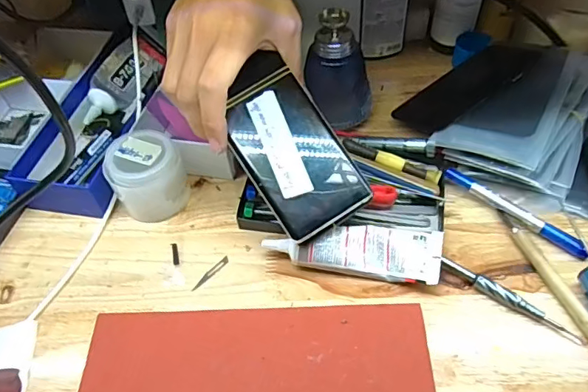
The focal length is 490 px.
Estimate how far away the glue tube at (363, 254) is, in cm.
39.1
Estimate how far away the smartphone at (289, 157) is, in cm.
37.2
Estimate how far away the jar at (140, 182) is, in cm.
42.9
